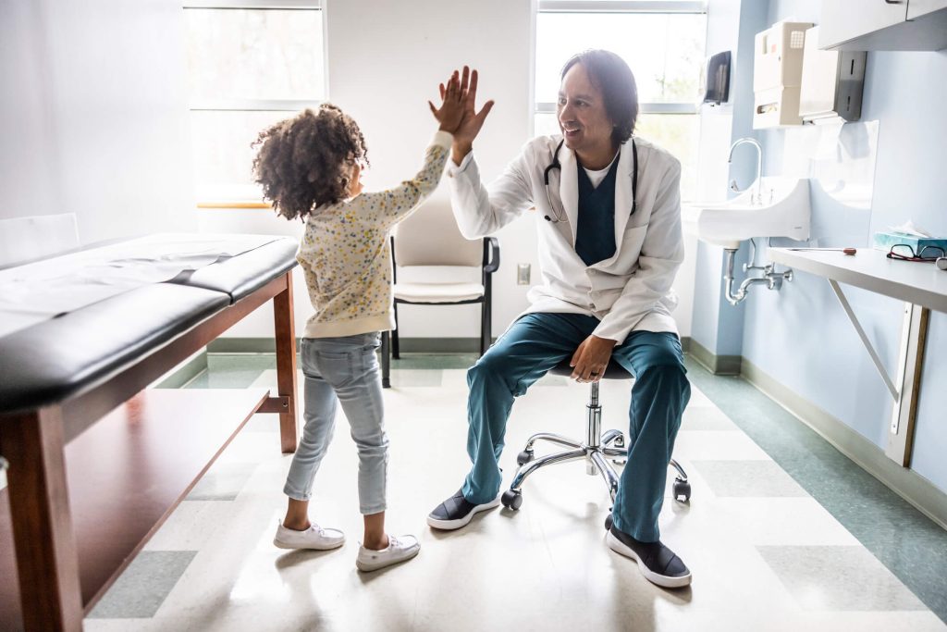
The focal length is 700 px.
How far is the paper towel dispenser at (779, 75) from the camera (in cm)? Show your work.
Edges: (785, 21), (777, 127)
True size ≈ 39.1 cm
Size in the image = √((785 - 777)² + (127 - 21)²) = 106 px
Depth = focal length × true size / size in the image = 700 × 39.1 / 106 = 258.2 cm
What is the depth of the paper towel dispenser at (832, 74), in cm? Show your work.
Edges: (814, 26), (814, 120)
True size ≈ 30.0 cm
Size in the image = 120 - 26 = 94 px
Depth = focal length × true size / size in the image = 700 × 30.0 / 94 = 223.4 cm
